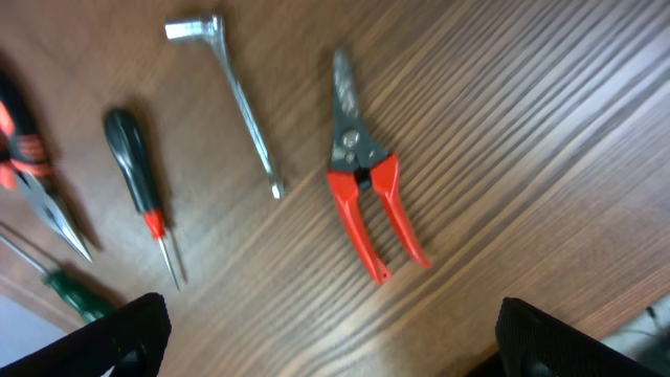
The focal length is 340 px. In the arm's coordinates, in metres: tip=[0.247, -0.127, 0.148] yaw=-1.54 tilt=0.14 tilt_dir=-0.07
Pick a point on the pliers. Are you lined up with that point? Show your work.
Pliers: at (363, 165)
Going straight down, the gripper lands at: (330, 175)
Error right in the image ≈ 0.023 m
Error up in the image ≈ 0.007 m
Image right, in the arm's axes = (cos(yaw), sin(yaw)) = (cos(-1.54), sin(-1.54)) = (0.031, -1.000)
Image up, in the arm's axes = (-sin(yaw), cos(yaw)) = (1.000, 0.031)
Move = error right * image right + error up * image up = 0.023 * (0.031, -1.000) + 0.007 * (1.000, 0.031) = (0.008, -0.023) m
Target = tip + move = (0.247, -0.127) + (0.008, -0.023) = (0.255, -0.150) m
Length of the move = sqrt(0.008^2 + (-0.023)^2) = 0.024 m
Lined up (within 0.02 m)? 0.024 >= 0.02, so no
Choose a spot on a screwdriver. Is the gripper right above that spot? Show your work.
Screwdriver: at (124, 139)
Going straight down, the gripper lands at: (330, 175)
Error right in the image ≈ -0.137 m
Error up in the image ≈ 0.026 m
Image right, in the arm's axes = (cos(yaw), sin(yaw)) = (cos(-1.54), sin(-1.54)) = (0.031, -1.000)
Image up, in the arm's axes = (-sin(yaw), cos(yaw)) = (1.000, 0.031)
Move = error right * image right + error up * image up = -0.137 * (0.031, -1.000) + 0.026 * (1.000, 0.031) = (0.022, 0.138) m
Target = tip + move = (0.247, -0.127) + (0.022, 0.138) = (0.269, 0.011) m
Length of the move = sqrt(0.022^2 + 0.138^2) = 0.140 m
Lined up (within 0.02 m)? 0.140 >= 0.02, so no
